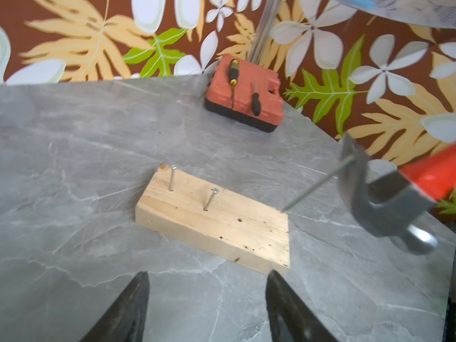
The distance separating the wooden block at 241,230 from the fingertips is 166 millimeters.
The red case at 266,121 is positioned to the gripper's right.
Taken left-right from the claw, the nail at 214,193 is located 10 millimeters to the right.
The approach-axis offset between the TCP and the red case at 266,121 is 413 millimeters.
